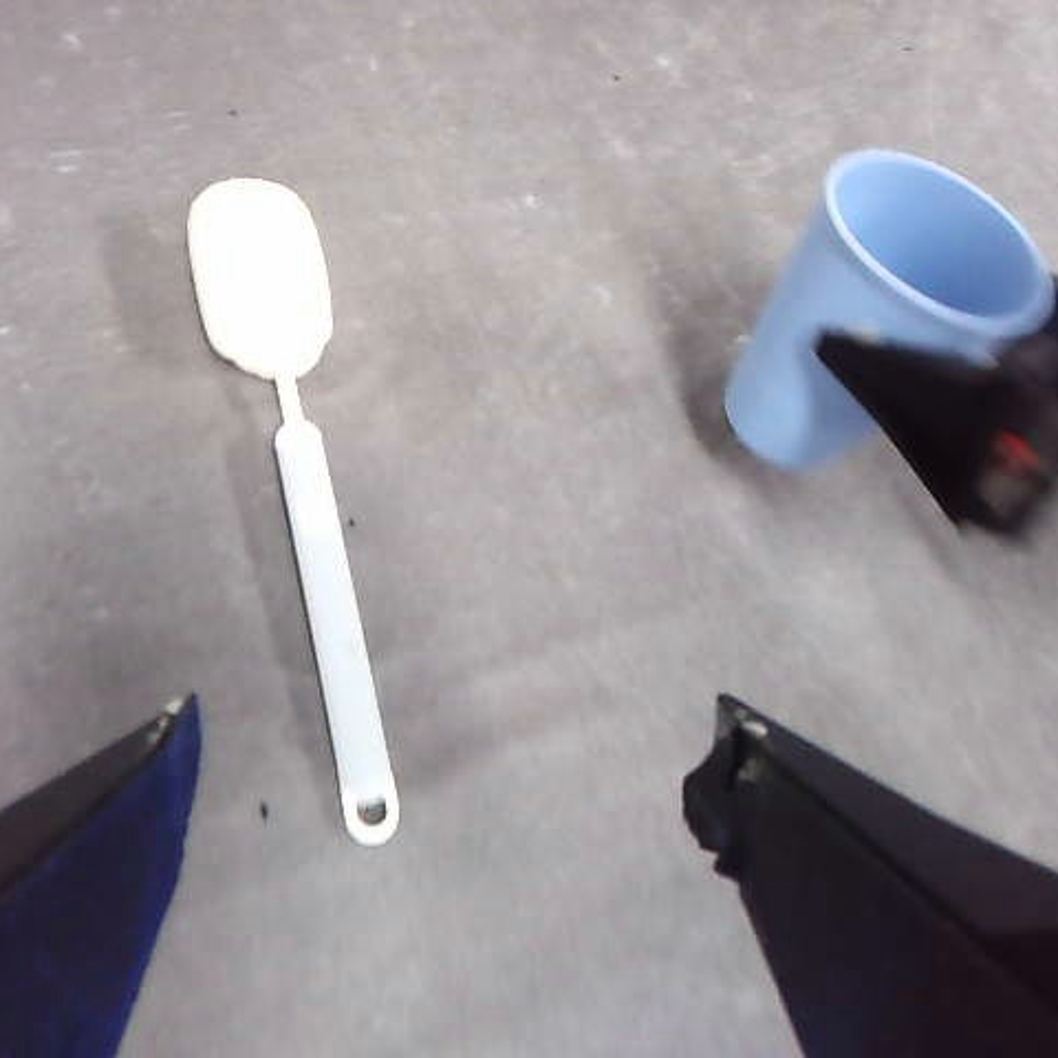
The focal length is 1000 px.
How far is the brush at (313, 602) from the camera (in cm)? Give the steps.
Physical size ≈ 26.9 cm
Opposite edges: (243, 179), (353, 838)
Apparent size = √((353 − 243)² + (838 − 179)²) = 668 px
Distance = focal length × physical size ÷ apparent size = 1000 × 26.9 ÷ 668 = 40.3 cm
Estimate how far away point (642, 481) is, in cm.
45.7
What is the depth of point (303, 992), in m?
0.326
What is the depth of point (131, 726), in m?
0.355
